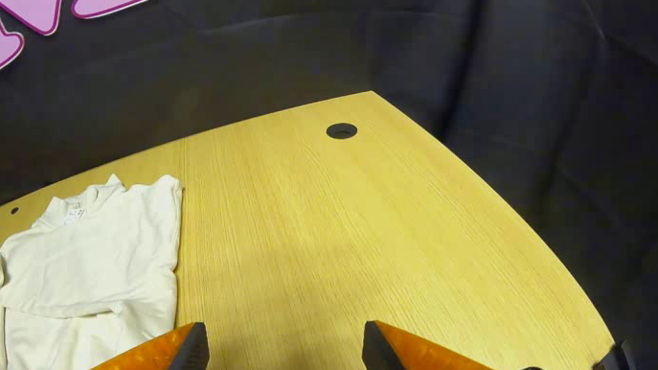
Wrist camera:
### Tell me if pixel (175, 72) is beyond 30 centimeters from the camera. (yes/no)
Yes.

### Give the depth of pixel (244, 159) relative to the camera. Report lengths in cm.
47.5

### Distance from camera to pixel (371, 338): does it exceed 18 centimeters? (yes/no)
No.

### Compared with pixel (278, 140), is pixel (446, 303) farther from the camera? (yes/no)
No.

### Does pixel (503, 119) sit beyond the 73 centimeters mark from the camera? (yes/no)
No.

### What's the depth to pixel (59, 258), in cm?
29.8

